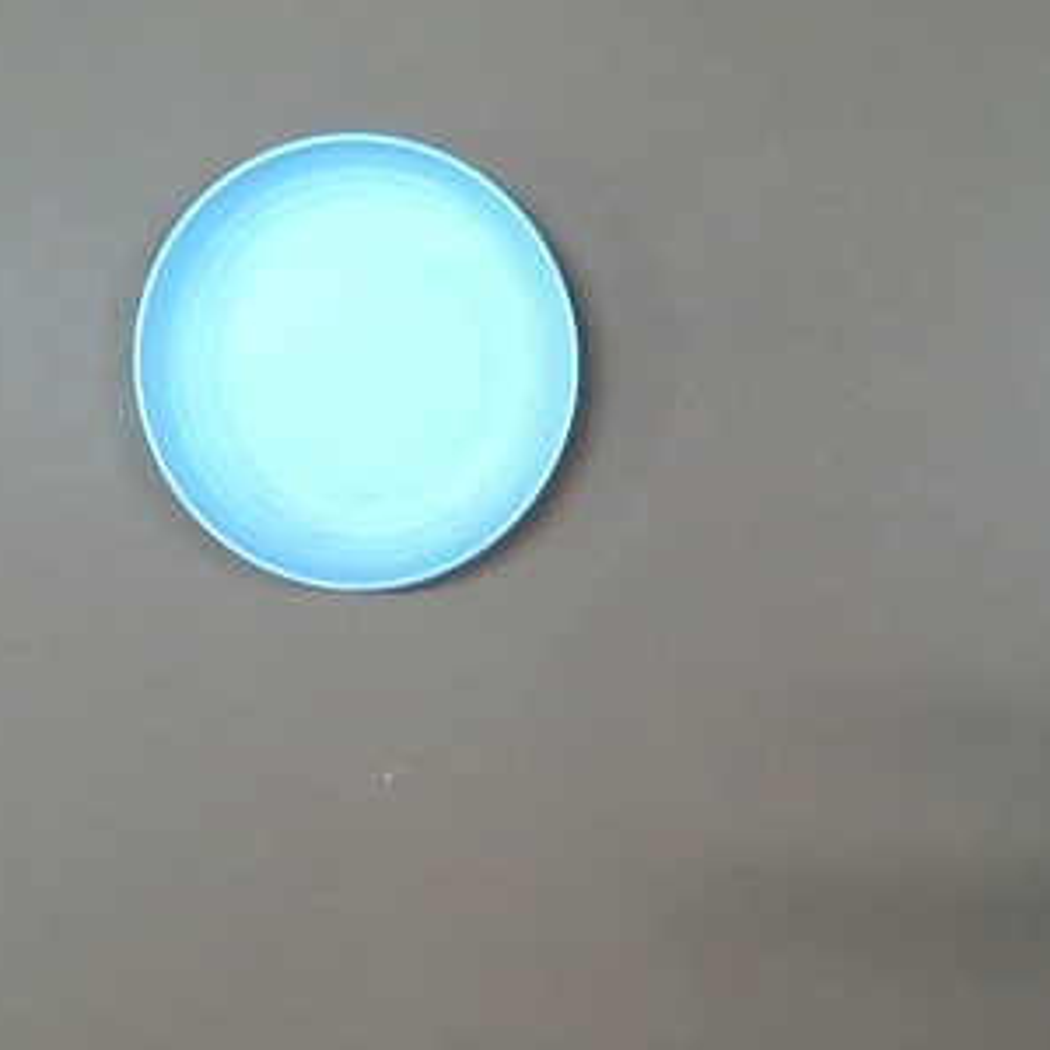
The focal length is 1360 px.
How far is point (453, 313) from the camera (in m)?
0.61
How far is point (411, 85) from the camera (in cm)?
60.7
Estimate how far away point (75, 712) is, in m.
0.65
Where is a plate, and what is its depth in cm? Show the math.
Position in the image: (351, 348)
Edges: (355, 134), (355, 589)
Span in the image = 589 − 134 = 455 px
Physical span ≈ 20.0 cm
Distance from the camera = focal length × physical span / span in the image = 1360 × 20.0 / 455 = 59.8 cm
